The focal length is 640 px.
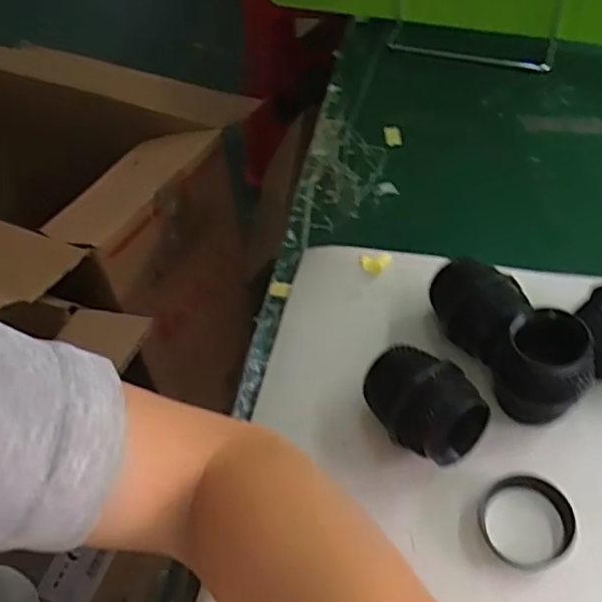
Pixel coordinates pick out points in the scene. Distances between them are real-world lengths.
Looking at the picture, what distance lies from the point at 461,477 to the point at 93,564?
637 millimetres

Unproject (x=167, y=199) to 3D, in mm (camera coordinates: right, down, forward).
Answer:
(-162, -124, 799)

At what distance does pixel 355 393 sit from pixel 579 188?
23.2 centimetres

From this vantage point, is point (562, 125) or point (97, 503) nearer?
point (97, 503)

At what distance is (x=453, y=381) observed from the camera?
311mm

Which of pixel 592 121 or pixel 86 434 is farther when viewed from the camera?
pixel 592 121

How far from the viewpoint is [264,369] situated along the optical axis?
1.255 ft

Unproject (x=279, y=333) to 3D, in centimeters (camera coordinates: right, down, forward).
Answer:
(-1.3, 2.0, 39.5)

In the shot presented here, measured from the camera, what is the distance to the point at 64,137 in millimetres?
1091

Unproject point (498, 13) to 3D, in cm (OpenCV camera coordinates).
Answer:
(19.1, -27.8, 60.5)

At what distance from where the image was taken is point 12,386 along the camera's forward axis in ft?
0.729

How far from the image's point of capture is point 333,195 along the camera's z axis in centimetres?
46.8

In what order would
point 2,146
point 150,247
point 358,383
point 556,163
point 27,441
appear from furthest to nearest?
1. point 2,146
2. point 150,247
3. point 556,163
4. point 358,383
5. point 27,441

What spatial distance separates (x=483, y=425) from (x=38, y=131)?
3.315 feet

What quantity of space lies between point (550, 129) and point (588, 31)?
5.33 inches

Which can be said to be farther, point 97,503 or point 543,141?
point 543,141

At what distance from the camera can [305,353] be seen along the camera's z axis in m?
0.386

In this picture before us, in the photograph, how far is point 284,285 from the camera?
41.7 centimetres

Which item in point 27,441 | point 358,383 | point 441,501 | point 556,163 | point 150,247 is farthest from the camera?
point 150,247

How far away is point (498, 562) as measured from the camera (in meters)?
0.294

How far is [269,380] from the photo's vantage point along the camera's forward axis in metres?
0.377

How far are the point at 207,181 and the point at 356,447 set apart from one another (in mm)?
559

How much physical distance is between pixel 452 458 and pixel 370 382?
0.055 meters
